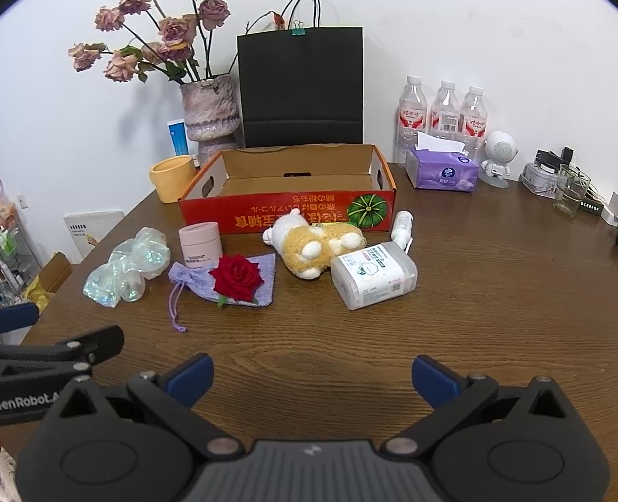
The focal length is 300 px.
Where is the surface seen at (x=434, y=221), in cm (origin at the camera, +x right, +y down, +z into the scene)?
(21.5, -5.4, 49.2)

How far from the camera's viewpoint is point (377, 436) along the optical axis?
0.22 meters

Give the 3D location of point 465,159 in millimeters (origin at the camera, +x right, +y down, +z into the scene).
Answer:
(322, -200, 558)

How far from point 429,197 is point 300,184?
262 mm

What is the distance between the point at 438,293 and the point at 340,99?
424 mm

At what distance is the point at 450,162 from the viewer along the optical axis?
552 millimetres

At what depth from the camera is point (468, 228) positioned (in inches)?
18.66

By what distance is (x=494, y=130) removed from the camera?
2.040 feet

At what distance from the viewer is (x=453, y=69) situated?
563 millimetres

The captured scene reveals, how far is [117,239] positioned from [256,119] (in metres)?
0.38

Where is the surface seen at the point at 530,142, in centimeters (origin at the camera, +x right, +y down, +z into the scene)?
(57.6, -30.5, 60.7)

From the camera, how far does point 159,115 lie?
75.4 cm

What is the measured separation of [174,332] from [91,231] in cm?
109.9

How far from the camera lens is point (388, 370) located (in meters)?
0.27

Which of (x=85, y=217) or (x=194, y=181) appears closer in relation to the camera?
(x=194, y=181)

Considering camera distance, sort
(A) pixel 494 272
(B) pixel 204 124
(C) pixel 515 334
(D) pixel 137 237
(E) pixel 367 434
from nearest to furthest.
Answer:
(E) pixel 367 434 < (C) pixel 515 334 < (A) pixel 494 272 < (D) pixel 137 237 < (B) pixel 204 124

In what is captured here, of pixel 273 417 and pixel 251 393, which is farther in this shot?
pixel 251 393

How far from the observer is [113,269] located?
1.159ft

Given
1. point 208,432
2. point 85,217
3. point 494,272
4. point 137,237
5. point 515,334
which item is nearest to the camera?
point 208,432

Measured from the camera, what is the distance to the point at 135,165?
2.838ft

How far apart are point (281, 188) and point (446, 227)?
0.33 metres

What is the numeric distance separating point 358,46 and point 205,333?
556 mm

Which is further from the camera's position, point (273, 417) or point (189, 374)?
point (273, 417)
